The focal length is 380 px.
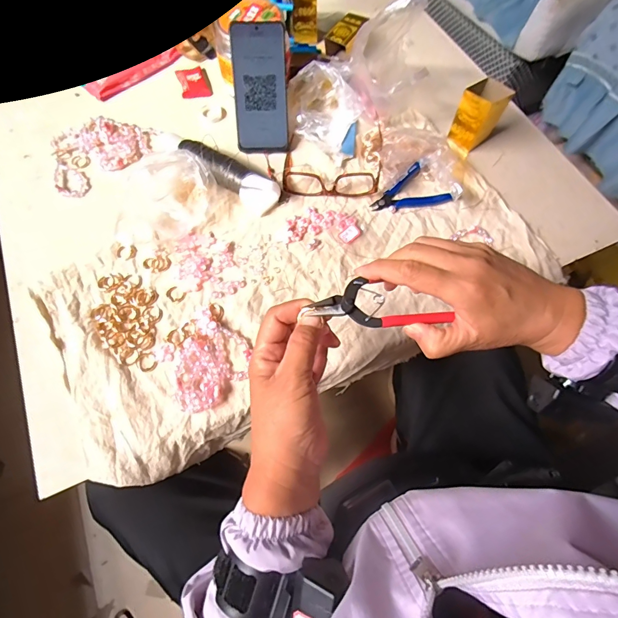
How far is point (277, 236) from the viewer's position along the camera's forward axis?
1.632ft

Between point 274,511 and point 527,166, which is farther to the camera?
point 527,166

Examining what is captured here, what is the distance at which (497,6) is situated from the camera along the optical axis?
965 millimetres

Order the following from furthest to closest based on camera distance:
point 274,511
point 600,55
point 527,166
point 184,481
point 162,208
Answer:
point 600,55, point 527,166, point 162,208, point 184,481, point 274,511

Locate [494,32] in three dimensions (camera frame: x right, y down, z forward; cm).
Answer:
(49.2, -73.4, 99.9)

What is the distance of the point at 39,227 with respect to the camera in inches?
19.68

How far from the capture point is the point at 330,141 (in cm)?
55.6

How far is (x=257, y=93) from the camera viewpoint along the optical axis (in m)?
0.528

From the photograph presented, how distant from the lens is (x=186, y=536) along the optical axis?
1.409 ft

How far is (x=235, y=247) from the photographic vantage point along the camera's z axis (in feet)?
1.619

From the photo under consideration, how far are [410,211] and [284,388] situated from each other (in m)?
0.353

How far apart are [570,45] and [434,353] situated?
1.137 meters

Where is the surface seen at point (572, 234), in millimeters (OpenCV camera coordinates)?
(362, -103, 518)

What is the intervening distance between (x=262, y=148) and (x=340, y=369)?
0.342 m

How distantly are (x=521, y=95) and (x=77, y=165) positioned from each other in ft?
3.971

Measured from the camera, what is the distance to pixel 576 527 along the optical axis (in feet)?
0.636

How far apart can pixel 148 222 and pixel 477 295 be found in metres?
0.402

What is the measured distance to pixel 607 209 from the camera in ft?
1.754

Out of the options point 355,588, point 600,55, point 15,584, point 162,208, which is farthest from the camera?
point 600,55

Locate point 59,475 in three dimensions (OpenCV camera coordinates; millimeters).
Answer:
(-251, 168, 379)

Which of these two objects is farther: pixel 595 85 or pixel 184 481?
pixel 595 85

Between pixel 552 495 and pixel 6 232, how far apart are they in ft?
2.099

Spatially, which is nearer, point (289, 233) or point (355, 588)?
point (355, 588)
